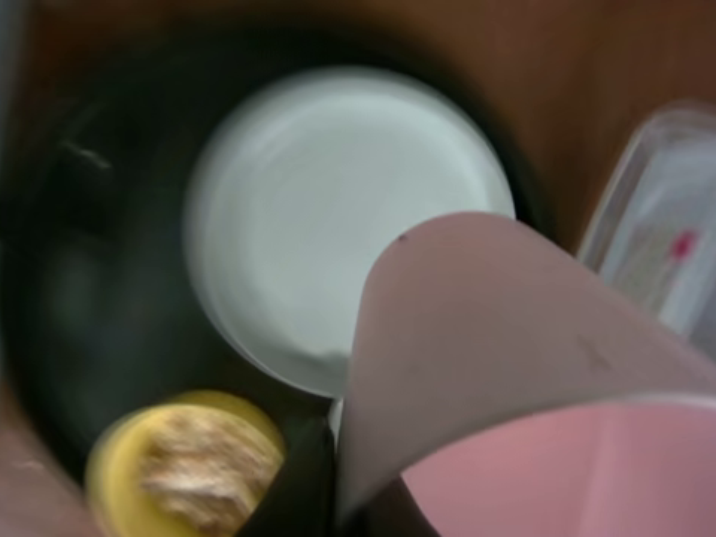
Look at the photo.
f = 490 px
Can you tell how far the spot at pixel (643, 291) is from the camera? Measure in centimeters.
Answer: 23.9 centimeters
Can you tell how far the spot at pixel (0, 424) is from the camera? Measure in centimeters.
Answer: 34.1 centimeters
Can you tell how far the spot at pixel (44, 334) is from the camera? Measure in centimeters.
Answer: 32.3 centimeters
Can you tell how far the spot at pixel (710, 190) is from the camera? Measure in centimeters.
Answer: 22.6 centimeters
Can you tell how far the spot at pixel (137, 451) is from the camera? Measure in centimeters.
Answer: 31.1 centimeters
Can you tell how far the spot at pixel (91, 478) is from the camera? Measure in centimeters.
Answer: 33.5 centimeters
